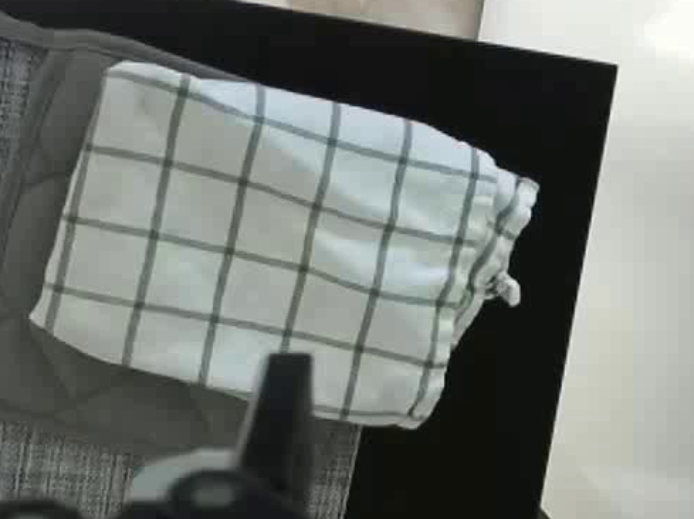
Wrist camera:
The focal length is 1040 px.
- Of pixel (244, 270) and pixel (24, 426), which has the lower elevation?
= pixel (24, 426)
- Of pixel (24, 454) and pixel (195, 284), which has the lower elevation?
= pixel (24, 454)
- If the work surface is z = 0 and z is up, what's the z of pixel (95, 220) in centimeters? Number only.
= 3.6
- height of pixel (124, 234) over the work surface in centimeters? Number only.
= 3.6
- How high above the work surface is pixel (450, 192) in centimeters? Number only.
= 3.2
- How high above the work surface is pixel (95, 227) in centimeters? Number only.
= 3.6
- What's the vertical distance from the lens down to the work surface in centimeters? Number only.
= 55.7
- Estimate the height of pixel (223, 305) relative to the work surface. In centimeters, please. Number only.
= 2.9
